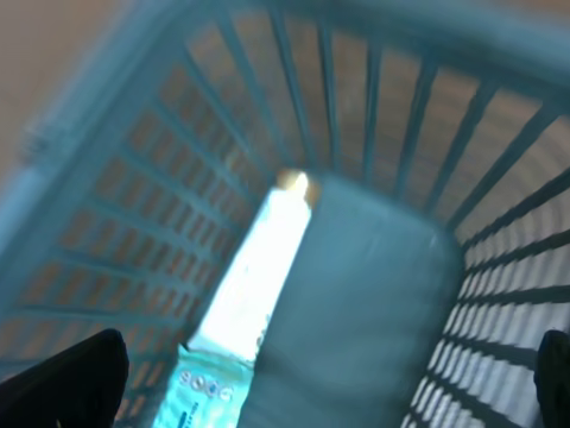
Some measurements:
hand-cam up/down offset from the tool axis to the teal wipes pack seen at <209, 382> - Down: 25.6 centimetres.
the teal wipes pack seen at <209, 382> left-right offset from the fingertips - Left: 12.0 centimetres.
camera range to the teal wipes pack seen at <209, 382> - 39.6 centimetres.
